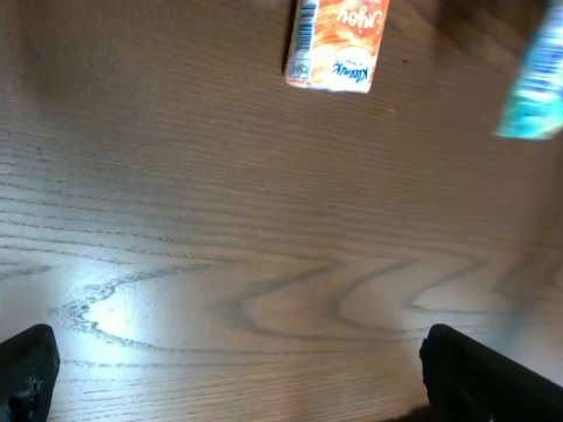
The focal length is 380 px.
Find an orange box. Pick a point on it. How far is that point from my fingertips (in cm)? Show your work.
Where the fingertips would meet: at (231, 346), depth: about 9.5 cm
Orange box: at (339, 25), depth: about 22.0 cm
Ahead = object depth - fingertip depth = 22.0 - 9.5 = 12.5 cm
Right of the fingertips: about 6.1 cm
Down from the fingertips: about -14.3 cm
Straight-line distance = sqrt(ahead^2 + right^2 + down^2) = sqrt(12.5^2 + 6.1^2 + (-14.3)^2) = 19.9 cm
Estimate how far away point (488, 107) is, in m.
0.34
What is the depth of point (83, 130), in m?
0.21
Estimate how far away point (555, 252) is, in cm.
47.9
